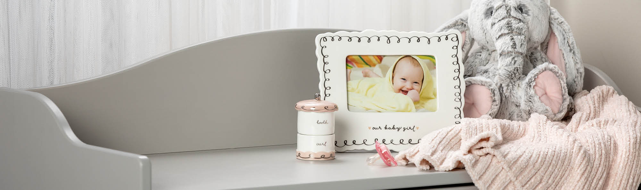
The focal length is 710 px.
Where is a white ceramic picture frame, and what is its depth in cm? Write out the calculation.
Pixel: (396, 121)
Edges: (319, 89), (464, 82)
Span in the image = sqrt((464 - 319)**2 + (89 - 82)**2) = 145 px
Actual span ~ 23.9 cm
Depth = focal length * actual span / span in the image = 710 * 23.9 / 145 = 117.0 cm
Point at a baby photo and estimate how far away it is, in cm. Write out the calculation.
Pixel: (391, 83)
Edges: (347, 82), (435, 84)
Span in the image = sqrt((435 - 347)**2 + (84 - 82)**2) = 88 px
Actual span ~ 14.5 cm
Depth = focal length * actual span / span in the image = 710 * 14.5 / 88 = 117.0 cm
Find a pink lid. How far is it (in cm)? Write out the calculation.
Pixel: (316, 105)
Edges: (295, 105), (337, 106)
Span in the image = sqrt((337 - 295)**2 + (106 - 105)**2) = 42 px
Actual span ~ 6.4 cm
Depth = focal length * actual span / span in the image = 710 * 6.4 / 42 = 108.2 cm
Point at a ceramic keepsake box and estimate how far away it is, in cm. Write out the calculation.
Pixel: (315, 130)
Edges: (314, 160), (316, 93)
Span in the image = sqrt((316 - 314)**2 + (160 - 93)**2) = 67 px
Actual span ~ 10.1 cm
Depth = focal length * actual span / span in the image = 710 * 10.1 / 67 = 107.0 cm
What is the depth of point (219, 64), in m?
1.201
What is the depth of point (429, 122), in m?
1.169
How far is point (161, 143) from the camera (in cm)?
118.0
